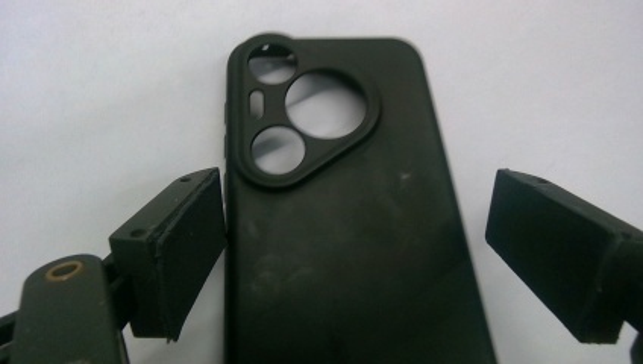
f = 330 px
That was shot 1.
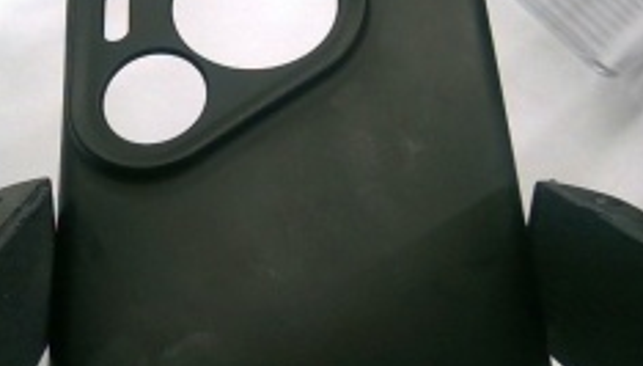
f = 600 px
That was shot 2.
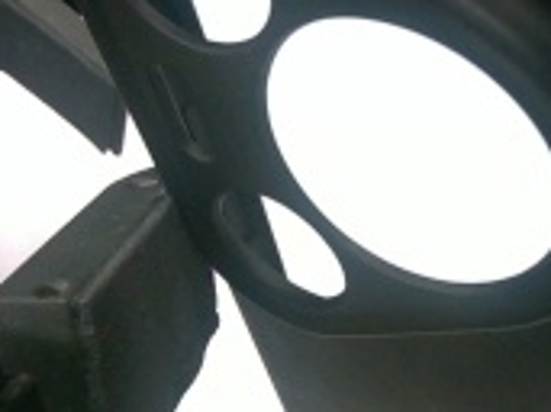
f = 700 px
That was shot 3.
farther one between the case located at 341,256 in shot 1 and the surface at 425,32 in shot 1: surface at 425,32 in shot 1
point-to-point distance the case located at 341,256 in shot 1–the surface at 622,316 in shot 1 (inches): 2.3
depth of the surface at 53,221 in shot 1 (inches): 4.3
